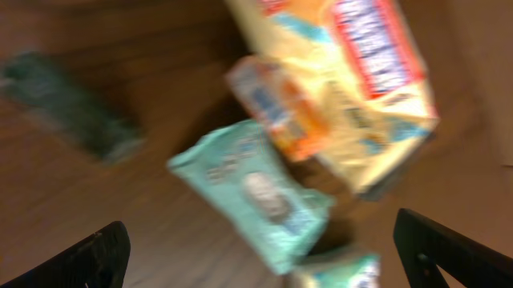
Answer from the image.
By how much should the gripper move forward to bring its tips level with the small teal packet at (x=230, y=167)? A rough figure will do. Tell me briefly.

9 centimeters along the approach axis.

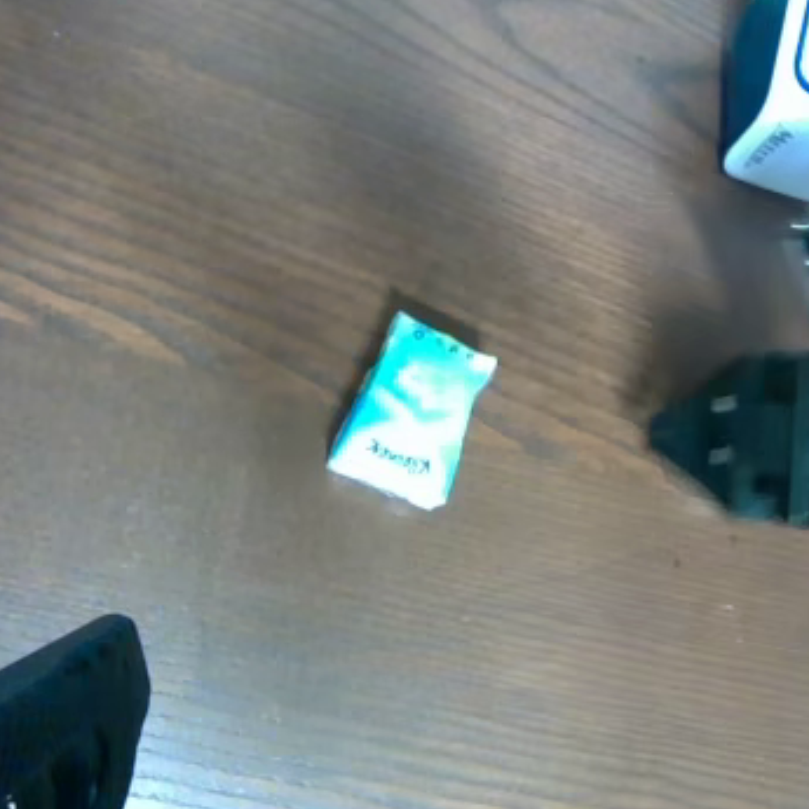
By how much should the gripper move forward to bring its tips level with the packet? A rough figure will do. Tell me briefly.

21 centimeters along the approach axis.

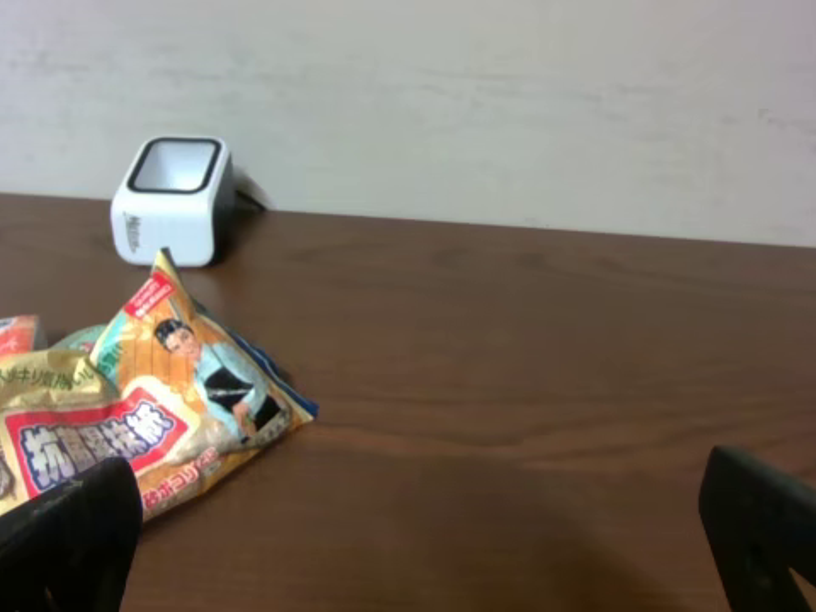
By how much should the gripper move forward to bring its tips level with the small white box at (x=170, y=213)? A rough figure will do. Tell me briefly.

38 centimeters along the approach axis.

